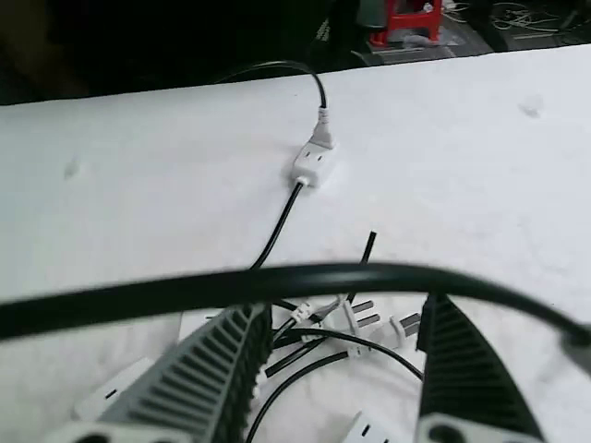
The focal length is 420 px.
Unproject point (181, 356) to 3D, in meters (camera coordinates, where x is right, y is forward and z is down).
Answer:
(-0.024, 0.095, 0.032)

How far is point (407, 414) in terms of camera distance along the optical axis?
24.0 centimetres

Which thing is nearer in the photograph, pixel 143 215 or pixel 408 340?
pixel 408 340

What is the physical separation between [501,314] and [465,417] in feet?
0.73

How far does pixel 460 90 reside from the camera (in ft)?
1.29

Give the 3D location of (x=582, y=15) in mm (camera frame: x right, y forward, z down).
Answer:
(1210, 1701, -824)

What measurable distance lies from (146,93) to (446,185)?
0.28m

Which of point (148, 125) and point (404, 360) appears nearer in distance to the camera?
point (404, 360)

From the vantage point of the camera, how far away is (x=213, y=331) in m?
0.10

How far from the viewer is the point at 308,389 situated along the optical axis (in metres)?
0.25

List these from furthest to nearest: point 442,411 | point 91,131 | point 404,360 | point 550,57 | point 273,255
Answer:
point 550,57, point 91,131, point 273,255, point 404,360, point 442,411

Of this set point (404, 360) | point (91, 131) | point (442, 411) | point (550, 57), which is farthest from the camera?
point (550, 57)

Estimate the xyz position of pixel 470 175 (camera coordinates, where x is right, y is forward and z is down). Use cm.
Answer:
(14.8, 33.9, -3.3)

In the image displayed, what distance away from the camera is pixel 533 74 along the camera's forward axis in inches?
16.15

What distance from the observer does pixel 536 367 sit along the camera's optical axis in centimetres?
25.7

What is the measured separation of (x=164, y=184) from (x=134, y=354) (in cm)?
13.1

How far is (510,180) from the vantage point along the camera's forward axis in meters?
0.34

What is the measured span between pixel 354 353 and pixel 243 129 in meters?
0.21

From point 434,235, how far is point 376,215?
0.04 m

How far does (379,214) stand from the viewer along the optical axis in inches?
12.42

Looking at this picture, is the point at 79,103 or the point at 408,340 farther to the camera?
the point at 79,103

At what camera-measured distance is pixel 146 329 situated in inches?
10.43
